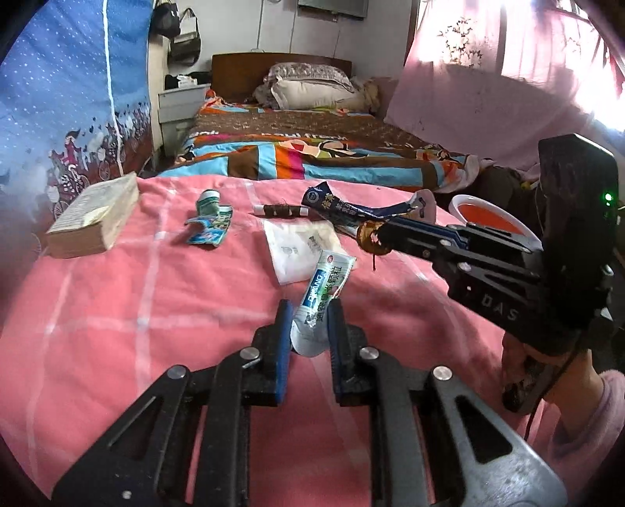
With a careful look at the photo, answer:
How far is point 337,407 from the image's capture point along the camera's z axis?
0.108m

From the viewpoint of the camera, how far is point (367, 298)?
166 millimetres

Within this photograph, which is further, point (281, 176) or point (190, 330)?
point (281, 176)

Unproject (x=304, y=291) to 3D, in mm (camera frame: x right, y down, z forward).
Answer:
(-3, 30, 168)

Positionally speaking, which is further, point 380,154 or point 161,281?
point 380,154

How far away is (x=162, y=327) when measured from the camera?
0.420 ft

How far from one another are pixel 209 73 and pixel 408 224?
241.8 centimetres

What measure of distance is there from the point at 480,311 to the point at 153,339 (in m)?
0.180

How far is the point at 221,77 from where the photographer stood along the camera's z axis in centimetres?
170.4

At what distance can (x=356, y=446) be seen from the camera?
92 mm

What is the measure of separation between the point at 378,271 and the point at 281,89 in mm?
1867

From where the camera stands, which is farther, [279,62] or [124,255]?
[279,62]

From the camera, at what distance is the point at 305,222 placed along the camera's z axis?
21.8 cm

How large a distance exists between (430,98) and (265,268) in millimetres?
1704

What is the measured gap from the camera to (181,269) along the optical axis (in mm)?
169

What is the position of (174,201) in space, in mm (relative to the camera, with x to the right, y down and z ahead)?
(-154, -55, 243)

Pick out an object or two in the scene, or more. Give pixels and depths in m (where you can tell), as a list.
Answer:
- white-rimmed red bin (488, 218): 0.452 m
- pink checked tablecloth (116, 304): 0.131 m
- flat white paper sachet (292, 246): 0.190 m
- thick tan book (93, 218)
- squashed teal tube (208, 222): 0.184 m

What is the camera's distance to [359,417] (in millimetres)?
104
